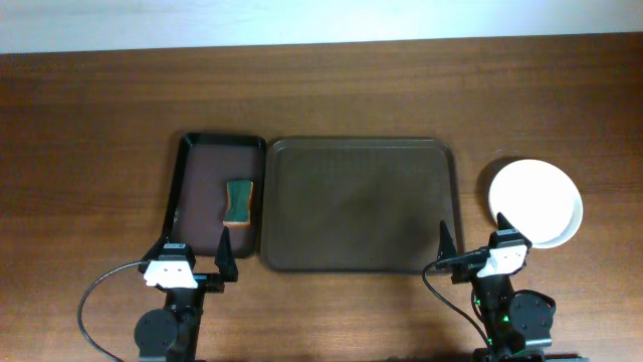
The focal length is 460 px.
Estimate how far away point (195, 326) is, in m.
0.684
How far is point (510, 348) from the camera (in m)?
0.625
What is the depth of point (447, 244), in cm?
72.0
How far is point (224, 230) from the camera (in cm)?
75.3
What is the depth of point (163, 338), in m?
0.592
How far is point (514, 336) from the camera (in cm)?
61.4
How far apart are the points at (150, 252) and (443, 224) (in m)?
0.474
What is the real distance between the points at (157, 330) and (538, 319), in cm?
49.5
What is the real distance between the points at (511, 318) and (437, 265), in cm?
16.9
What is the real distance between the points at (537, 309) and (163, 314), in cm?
49.2
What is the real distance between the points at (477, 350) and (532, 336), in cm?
15.0
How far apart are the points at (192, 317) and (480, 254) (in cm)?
44.6
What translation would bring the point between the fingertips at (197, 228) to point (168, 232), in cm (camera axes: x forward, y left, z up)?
-0.1, 4.9, -0.7
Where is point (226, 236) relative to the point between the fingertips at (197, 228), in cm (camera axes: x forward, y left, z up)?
-1.5, -5.2, -1.2
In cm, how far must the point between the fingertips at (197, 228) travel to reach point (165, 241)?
5.8
